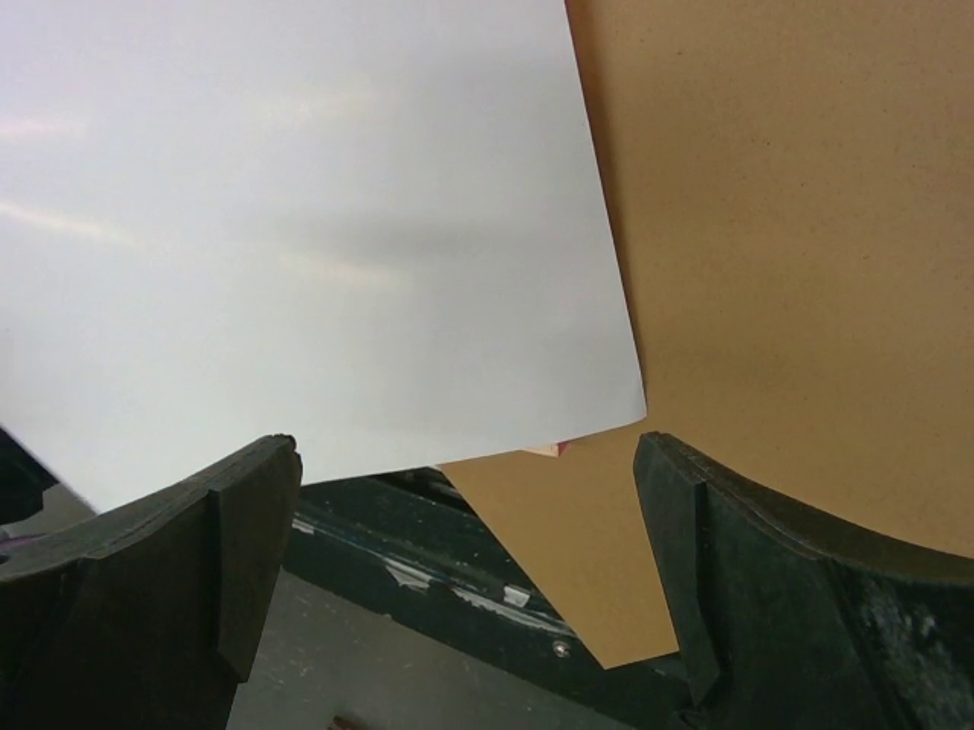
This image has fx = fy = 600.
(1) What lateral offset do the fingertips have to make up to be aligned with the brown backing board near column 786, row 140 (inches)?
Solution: right 4.4 in
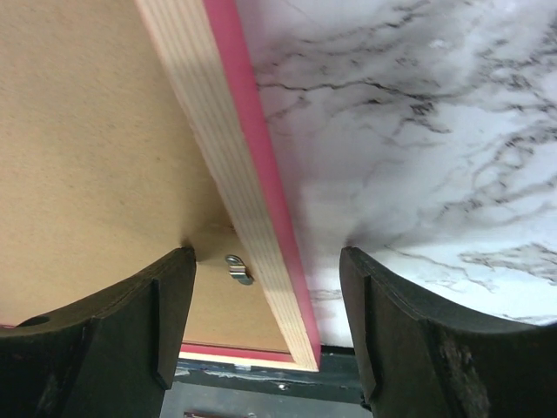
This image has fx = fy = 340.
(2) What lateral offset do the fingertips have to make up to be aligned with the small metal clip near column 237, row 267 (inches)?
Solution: left 0.6 in
